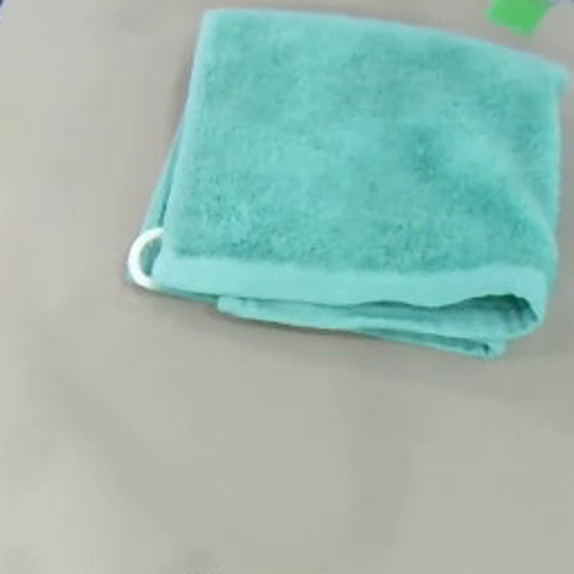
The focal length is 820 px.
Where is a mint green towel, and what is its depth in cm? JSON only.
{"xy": [363, 176], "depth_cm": 39.4}
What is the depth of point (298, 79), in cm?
40.7
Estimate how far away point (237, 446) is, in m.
0.367
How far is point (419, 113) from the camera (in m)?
0.405
